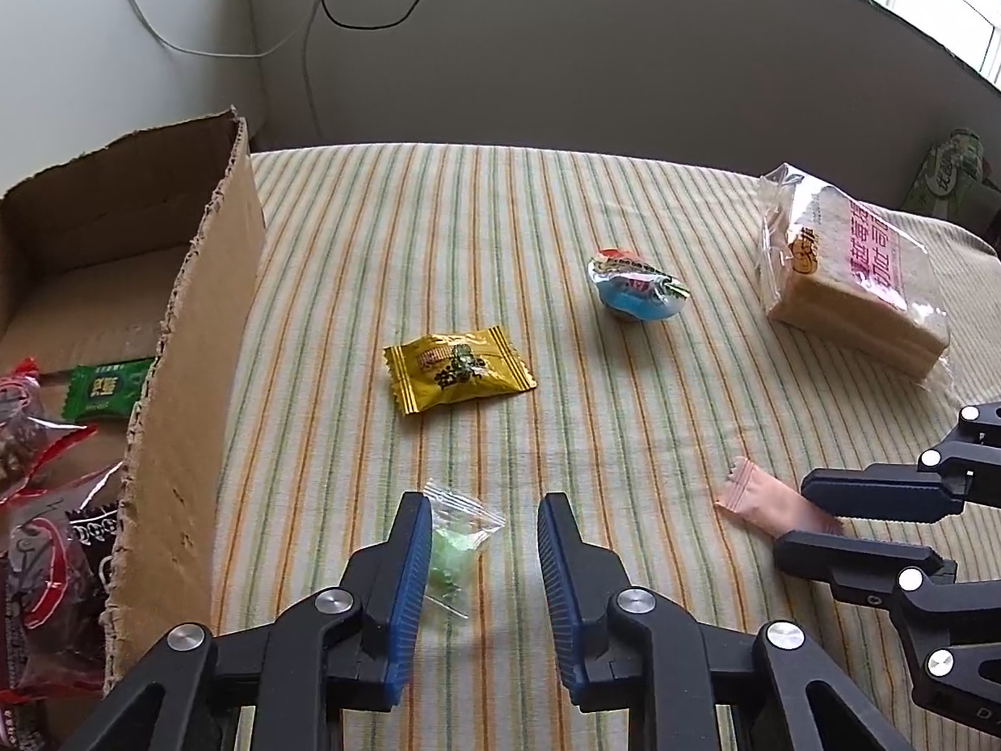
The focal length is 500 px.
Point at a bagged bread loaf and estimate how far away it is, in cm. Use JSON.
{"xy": [847, 278], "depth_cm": 17.1}
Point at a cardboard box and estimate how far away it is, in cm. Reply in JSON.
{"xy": [128, 249], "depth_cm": 19.9}
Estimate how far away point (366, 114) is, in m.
0.587
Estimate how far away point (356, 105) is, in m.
0.577
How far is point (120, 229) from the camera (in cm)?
19.2
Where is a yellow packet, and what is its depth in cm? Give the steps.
Position in the image: (434, 369)
Edge pixels: (391, 380), (519, 355)
Size in the image = sqrt((519 - 391)**2 + (380 - 355)**2) = 130 px
Actual size ~ 4.5 cm
Depth = focal length * actual size / size in the image = 500 * 4.5 / 130 = 17.3 cm
